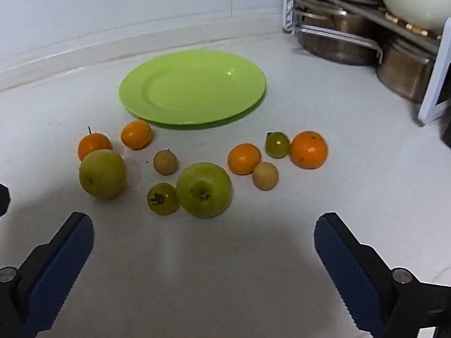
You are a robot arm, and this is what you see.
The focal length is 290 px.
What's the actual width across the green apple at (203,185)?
4.7cm.
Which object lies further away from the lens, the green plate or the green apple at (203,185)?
The green plate.
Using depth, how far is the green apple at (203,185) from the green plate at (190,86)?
23.6cm.
